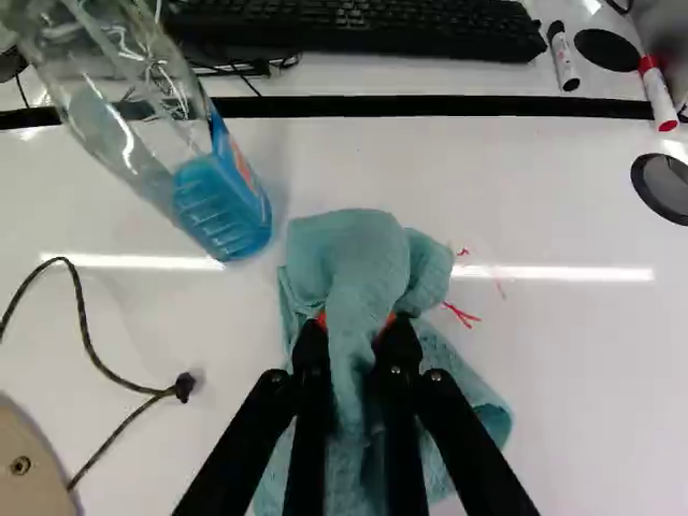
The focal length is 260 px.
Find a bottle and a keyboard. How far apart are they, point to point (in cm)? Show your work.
Bottle: at (123, 88), depth ~ 10.5 cm
Keyboard: at (457, 29), depth ~ 29.3 cm
Offset across the image ~ 29.7 cm
Depth offset = 29.3 - 10.5 = 18.8 cm
Distance = sqrt(offset across the image**2 + depth offset**2) = sqrt(29.7**2 + 18.8**2) = 35.2 cm
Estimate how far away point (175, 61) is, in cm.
11.7
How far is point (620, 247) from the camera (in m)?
0.233
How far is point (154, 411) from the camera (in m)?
0.188
